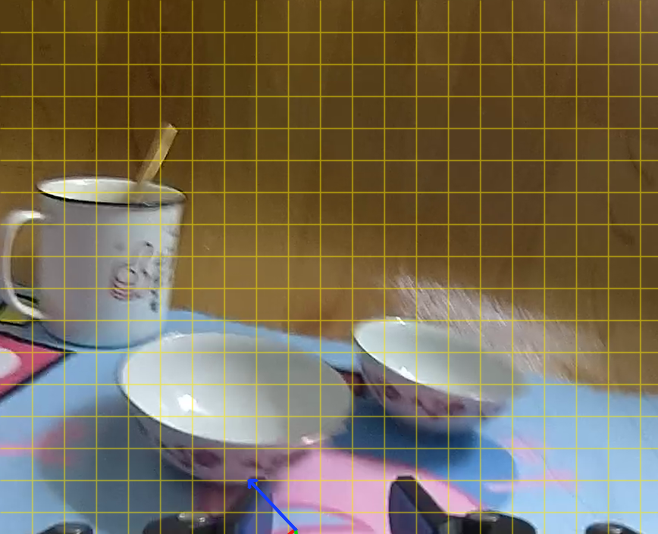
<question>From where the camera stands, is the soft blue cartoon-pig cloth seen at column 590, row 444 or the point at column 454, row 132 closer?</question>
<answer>soft blue cartoon-pig cloth seen at column 590, row 444</answer>
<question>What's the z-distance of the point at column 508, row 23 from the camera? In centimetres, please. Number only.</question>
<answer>36.6</answer>
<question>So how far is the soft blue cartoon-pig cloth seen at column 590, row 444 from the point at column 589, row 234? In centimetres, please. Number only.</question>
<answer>18.6</answer>
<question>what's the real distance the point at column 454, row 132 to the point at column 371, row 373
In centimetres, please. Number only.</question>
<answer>21.1</answer>
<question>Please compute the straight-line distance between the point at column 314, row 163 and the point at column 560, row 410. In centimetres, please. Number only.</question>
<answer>23.7</answer>
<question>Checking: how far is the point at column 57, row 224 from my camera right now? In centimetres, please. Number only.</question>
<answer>27.8</answer>
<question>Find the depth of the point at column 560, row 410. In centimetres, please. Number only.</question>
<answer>32.3</answer>
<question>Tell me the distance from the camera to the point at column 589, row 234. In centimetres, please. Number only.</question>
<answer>41.0</answer>
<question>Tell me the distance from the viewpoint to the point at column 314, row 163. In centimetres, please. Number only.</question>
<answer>40.4</answer>
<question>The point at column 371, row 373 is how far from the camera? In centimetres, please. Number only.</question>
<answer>25.9</answer>
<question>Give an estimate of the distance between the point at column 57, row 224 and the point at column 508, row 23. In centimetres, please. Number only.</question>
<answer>32.1</answer>
